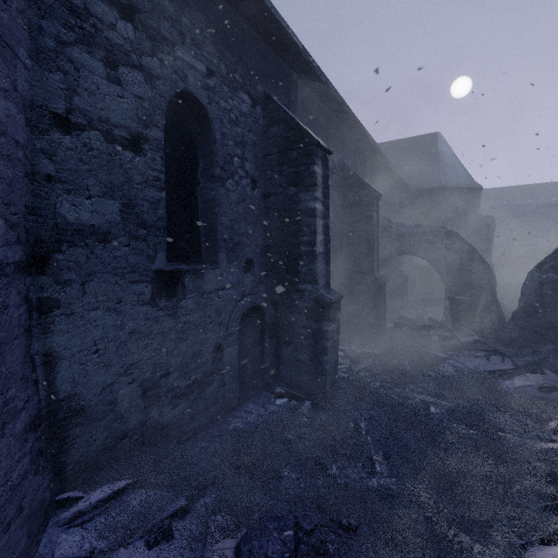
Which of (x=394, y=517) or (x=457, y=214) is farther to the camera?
(x=457, y=214)

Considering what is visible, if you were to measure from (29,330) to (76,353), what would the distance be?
1.85 feet

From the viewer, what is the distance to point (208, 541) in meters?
2.61

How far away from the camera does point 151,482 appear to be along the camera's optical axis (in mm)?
3363

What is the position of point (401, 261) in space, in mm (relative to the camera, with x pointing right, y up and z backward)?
(5433, 793, -12375)

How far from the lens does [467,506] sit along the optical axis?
2.98 metres

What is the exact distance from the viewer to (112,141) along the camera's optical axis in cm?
332

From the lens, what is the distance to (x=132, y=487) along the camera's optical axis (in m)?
3.29

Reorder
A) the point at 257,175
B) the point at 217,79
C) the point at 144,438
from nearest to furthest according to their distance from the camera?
the point at 144,438, the point at 217,79, the point at 257,175

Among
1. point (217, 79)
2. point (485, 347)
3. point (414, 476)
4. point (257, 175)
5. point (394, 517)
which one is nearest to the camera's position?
point (394, 517)

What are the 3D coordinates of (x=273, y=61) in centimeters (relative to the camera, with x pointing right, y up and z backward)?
(-12, 452, -580)

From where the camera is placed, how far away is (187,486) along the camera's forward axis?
3441 mm

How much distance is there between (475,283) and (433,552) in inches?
353

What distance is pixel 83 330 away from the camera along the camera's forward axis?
318 centimetres

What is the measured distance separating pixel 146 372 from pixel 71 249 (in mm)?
1856

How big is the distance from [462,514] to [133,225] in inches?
199

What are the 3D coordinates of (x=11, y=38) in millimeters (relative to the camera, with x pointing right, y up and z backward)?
(-2307, 2073, -2408)

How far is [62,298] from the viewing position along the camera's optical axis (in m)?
2.99

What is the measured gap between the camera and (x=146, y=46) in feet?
11.8

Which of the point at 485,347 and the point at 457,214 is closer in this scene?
the point at 485,347

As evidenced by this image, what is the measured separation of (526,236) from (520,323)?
2850 cm

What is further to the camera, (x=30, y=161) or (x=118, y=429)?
(x=118, y=429)

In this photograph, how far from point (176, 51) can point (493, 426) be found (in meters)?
7.64
